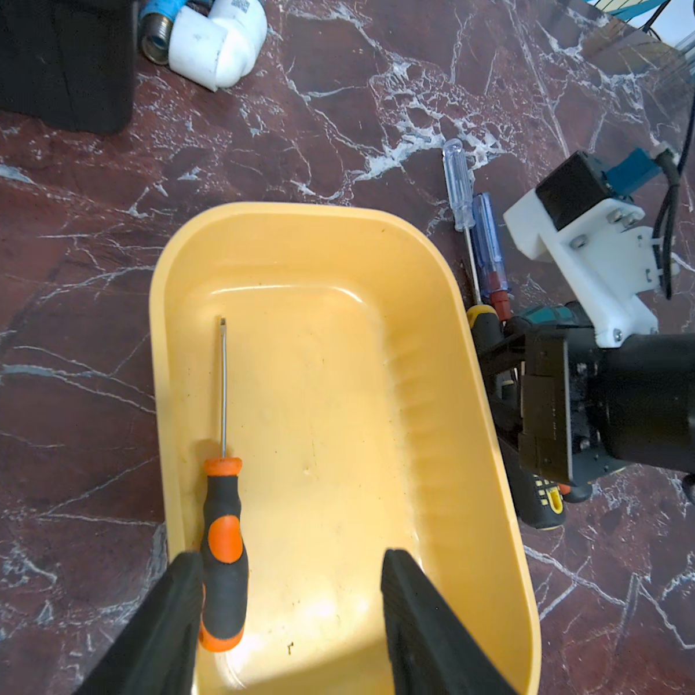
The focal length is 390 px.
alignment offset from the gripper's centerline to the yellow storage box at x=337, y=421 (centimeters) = right: 2.9, then down: 6.0
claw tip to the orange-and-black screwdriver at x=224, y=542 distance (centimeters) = 10.1
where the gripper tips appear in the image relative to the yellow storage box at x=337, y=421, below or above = below
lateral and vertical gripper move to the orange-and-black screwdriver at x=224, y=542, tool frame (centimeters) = left: 3.1, then down: 7.3
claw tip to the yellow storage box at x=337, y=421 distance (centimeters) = 14.8
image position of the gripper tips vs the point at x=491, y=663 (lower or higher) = higher
